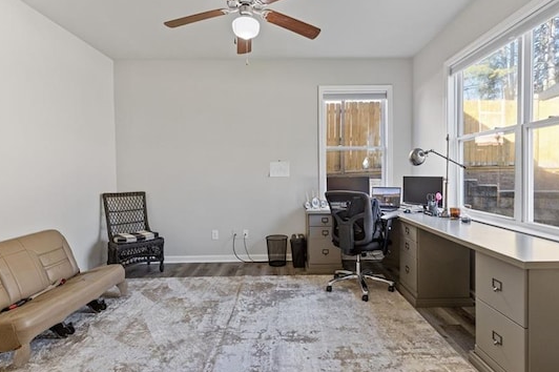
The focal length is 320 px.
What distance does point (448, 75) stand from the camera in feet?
11.1

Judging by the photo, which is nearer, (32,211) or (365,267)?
(32,211)

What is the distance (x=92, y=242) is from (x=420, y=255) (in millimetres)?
3716

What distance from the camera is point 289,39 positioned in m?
3.56

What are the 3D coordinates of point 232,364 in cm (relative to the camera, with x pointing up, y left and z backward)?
(-112, 29, -204)

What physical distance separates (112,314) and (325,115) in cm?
330

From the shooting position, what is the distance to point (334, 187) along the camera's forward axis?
413 cm

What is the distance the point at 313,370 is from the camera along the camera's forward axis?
6.40 ft

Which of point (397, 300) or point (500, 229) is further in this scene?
point (397, 300)

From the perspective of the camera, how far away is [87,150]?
3809 millimetres

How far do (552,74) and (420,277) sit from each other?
1833 millimetres

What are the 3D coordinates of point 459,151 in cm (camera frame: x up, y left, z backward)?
(37, -192, -334)

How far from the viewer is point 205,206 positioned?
4.38 meters

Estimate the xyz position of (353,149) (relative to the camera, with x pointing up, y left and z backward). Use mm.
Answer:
(508, -1036, -4408)

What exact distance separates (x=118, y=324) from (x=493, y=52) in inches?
152

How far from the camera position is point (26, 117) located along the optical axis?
290 cm

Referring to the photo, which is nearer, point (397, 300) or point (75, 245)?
point (397, 300)

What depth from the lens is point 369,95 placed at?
14.3ft

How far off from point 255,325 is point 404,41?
3.44m

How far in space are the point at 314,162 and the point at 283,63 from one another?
1400 millimetres

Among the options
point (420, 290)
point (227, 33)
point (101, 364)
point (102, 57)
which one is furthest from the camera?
point (102, 57)

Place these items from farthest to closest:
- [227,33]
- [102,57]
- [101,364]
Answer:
[102,57] > [227,33] > [101,364]

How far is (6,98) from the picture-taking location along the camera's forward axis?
2.68m
